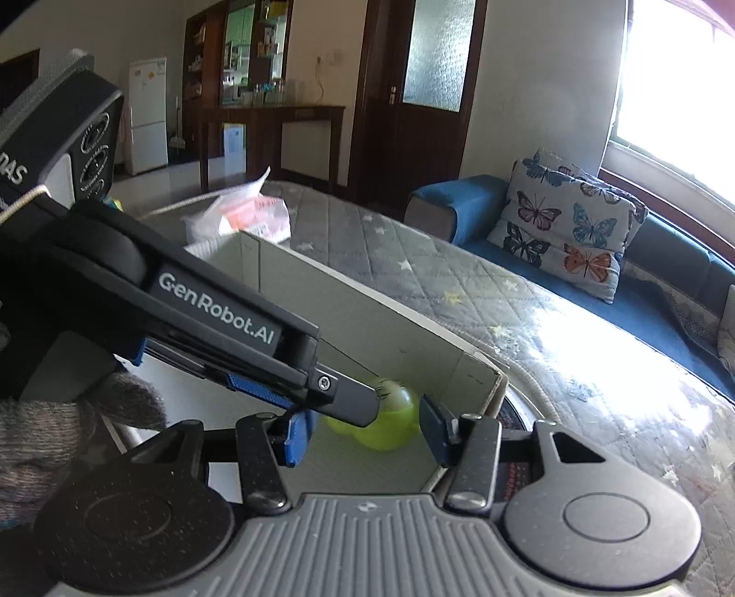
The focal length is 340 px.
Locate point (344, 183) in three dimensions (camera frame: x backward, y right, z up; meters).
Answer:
(-2.475, -0.166, 1.013)

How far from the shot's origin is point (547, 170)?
4.164ft

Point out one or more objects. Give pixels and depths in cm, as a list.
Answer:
- butterfly cushion (565, 230): 123.5 cm
- toy (387, 423): 20.1 cm
- grey quilted star-pattern cover (482, 294): 41.3 cm

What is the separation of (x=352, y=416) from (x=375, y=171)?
8.409ft

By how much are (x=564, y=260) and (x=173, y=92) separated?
15.525ft

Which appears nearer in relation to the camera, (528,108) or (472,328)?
(472,328)

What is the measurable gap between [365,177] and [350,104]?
58.3 cm

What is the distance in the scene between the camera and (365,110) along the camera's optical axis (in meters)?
2.104

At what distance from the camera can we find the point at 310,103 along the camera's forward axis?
228.0cm

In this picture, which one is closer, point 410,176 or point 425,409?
point 425,409

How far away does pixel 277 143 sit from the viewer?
2.672 metres

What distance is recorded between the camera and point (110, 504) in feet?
0.143

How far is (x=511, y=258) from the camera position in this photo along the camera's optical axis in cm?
128.7

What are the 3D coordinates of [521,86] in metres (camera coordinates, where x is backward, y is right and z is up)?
(-1.388, 0.836, 1.237)

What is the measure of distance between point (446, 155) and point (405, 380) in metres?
2.157

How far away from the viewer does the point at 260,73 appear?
2.571 meters

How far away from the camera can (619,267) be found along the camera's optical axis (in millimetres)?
1153

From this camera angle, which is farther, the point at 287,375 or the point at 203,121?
the point at 203,121
